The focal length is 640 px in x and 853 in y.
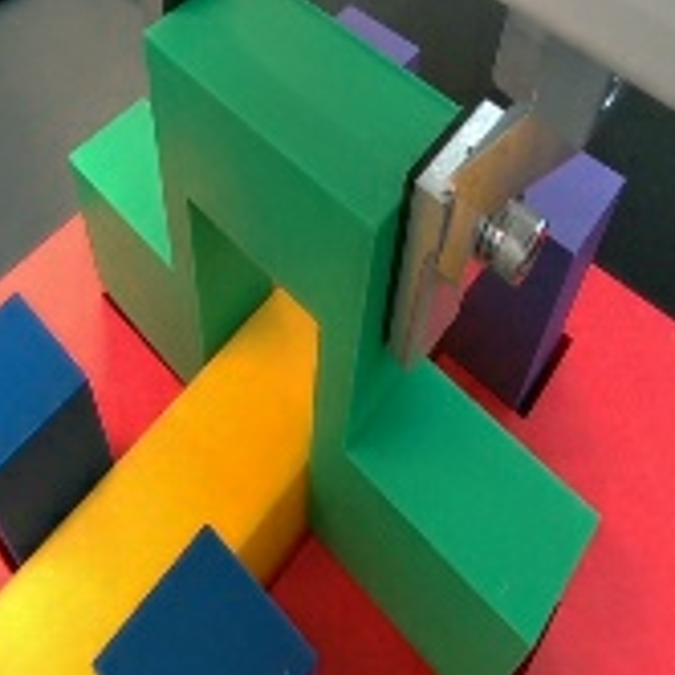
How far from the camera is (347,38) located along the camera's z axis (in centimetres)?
13.2

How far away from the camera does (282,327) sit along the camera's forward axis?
187 mm

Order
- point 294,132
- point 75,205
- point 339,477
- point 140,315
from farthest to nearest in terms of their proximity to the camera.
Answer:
point 75,205
point 140,315
point 339,477
point 294,132

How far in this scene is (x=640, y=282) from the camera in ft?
1.015

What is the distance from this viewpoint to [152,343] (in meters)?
0.210

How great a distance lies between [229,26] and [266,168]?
29mm

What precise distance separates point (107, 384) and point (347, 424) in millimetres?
100

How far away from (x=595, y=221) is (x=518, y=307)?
0.027 m

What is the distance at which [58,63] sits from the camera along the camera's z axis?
0.371 m

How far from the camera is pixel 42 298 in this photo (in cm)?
22.0

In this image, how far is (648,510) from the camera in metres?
0.199

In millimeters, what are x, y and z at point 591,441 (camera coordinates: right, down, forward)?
(80, 25, 209)

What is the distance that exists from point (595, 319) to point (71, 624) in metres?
0.187

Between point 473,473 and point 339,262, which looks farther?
point 473,473

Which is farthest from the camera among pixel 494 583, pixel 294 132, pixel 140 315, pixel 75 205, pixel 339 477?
pixel 75 205

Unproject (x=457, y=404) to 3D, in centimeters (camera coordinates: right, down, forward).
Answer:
(2.9, 1.2, 15.9)

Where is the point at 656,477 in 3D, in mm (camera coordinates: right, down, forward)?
(98, 32, 205)

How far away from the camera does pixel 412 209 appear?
11.0 centimetres

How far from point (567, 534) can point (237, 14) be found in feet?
0.365

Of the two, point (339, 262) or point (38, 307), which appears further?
point (38, 307)

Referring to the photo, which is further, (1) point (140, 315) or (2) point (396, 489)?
(1) point (140, 315)

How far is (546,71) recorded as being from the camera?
95 mm

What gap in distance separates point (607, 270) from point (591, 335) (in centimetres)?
9.7
